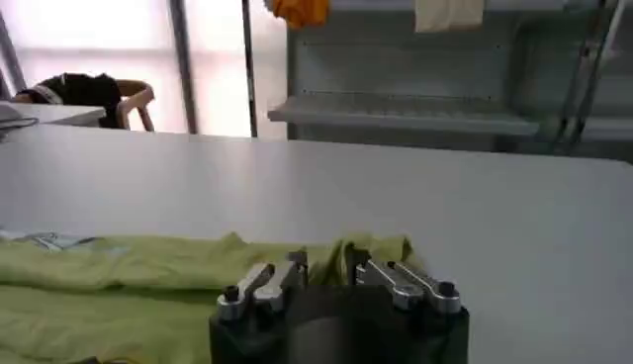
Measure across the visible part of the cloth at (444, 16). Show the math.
True size: about 18.8 cm
Edges: (415, 16), (482, 16)
Size in the image = 482 - 415 = 67 px
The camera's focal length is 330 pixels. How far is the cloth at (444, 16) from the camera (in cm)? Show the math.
Distance = focal length * true size / size in the image = 330 * 18.8 / 67 = 92.6 cm
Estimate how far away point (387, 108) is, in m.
1.214
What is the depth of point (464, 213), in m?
0.377
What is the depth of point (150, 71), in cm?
188.8
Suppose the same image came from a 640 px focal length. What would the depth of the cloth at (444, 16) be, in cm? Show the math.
Distance = focal length * true size / size in the image = 640 * 18.8 / 67 = 179.6 cm
